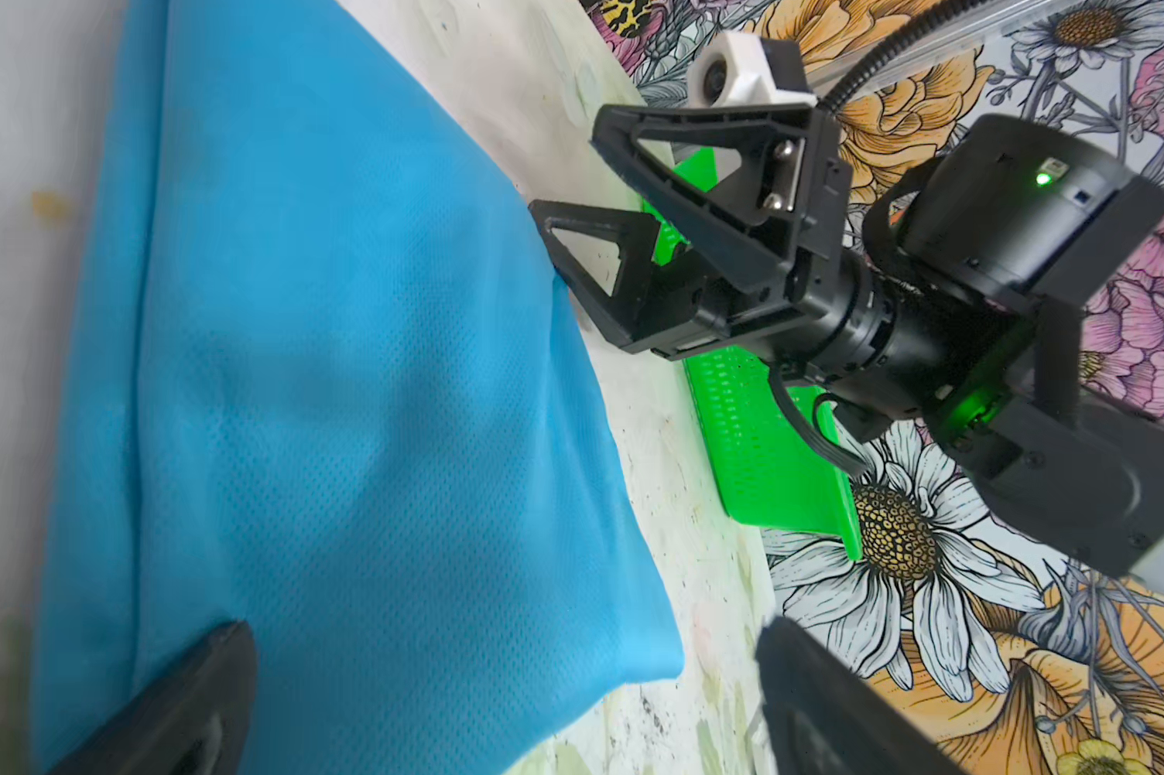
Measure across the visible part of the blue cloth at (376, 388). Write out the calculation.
Actual size ≈ 15.5 cm
Edge pixels: (71, 352), (604, 416)
Size in the image = √((604 - 71)² + (416 - 352)²) = 537 px
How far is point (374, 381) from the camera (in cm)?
12.5
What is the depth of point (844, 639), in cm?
62.4
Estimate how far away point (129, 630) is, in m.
0.08
